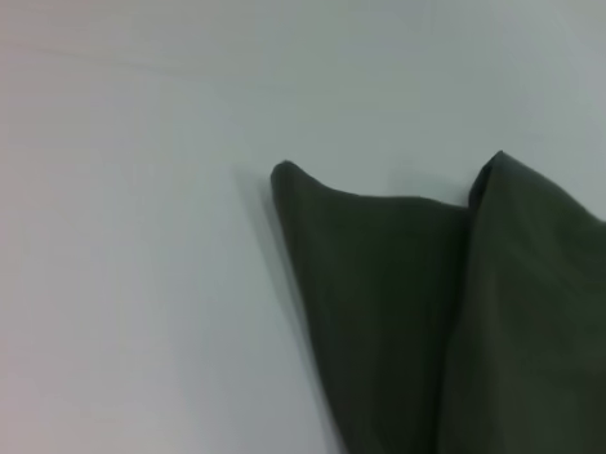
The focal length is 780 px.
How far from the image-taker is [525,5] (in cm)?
61.9

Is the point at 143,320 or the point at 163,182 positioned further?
the point at 163,182

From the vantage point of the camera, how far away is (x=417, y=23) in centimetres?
51.0

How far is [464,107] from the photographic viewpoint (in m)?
0.451

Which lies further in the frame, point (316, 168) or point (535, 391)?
point (316, 168)

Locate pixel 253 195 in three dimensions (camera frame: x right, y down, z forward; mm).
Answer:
(-20, -13, 319)

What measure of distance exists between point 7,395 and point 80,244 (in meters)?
0.063

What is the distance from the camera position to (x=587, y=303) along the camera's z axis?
323mm

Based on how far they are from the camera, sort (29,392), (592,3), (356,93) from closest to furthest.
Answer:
(29,392) < (356,93) < (592,3)

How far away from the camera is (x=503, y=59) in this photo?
20.64 inches

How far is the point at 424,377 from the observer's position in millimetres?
278

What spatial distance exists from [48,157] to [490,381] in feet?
0.574

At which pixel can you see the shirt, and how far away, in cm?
(544,356), 29.8 cm

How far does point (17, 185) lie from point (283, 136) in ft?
0.410

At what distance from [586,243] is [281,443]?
18.8 cm

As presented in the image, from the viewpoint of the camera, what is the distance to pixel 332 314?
283 millimetres

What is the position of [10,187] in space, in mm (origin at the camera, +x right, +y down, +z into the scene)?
(-99, -13, 272)

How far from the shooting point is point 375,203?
0.340 metres
